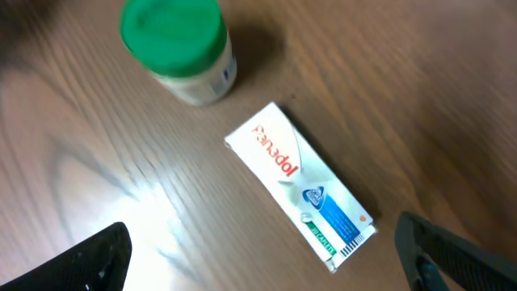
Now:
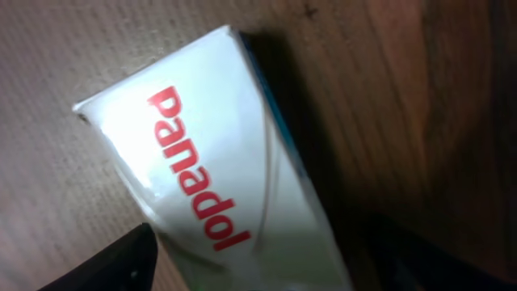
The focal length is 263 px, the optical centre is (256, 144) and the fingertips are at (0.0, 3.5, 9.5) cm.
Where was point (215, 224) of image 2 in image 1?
[284, 166]
